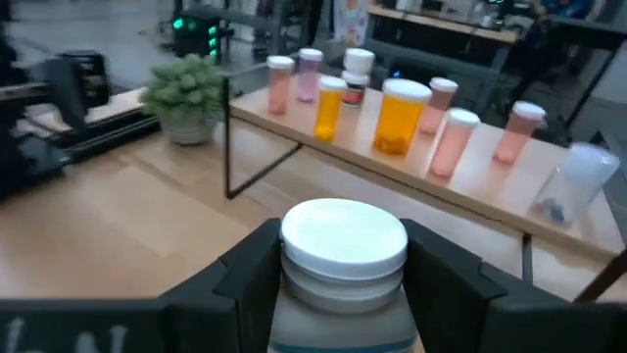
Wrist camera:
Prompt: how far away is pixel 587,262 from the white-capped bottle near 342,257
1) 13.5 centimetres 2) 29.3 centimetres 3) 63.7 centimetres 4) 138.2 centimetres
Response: 2

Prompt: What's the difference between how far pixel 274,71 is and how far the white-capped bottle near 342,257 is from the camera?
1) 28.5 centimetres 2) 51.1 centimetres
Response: 1

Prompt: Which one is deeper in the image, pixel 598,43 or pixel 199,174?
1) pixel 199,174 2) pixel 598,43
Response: 2

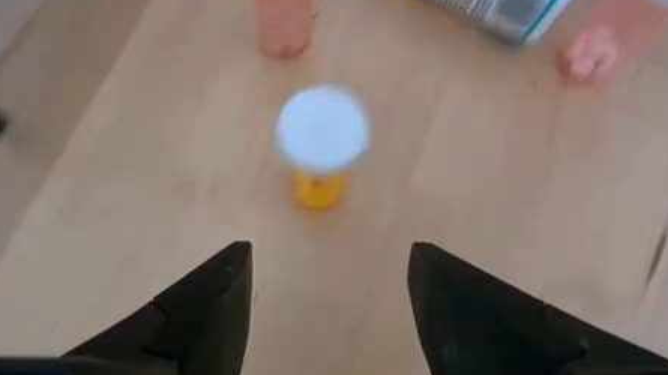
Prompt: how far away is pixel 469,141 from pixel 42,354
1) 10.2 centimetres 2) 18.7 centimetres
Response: 2

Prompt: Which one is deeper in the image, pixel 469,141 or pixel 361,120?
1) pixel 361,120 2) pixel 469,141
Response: 2

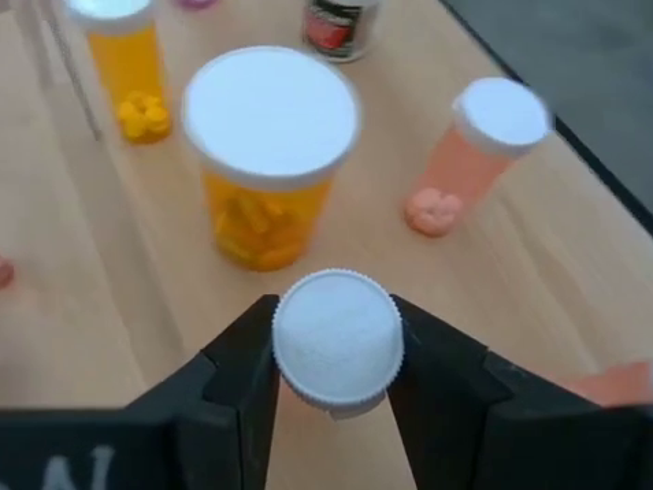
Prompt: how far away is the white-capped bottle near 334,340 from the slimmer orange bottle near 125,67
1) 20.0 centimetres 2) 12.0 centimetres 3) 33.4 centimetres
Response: 2

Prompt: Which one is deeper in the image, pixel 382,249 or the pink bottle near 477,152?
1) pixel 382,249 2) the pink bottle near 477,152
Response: 1

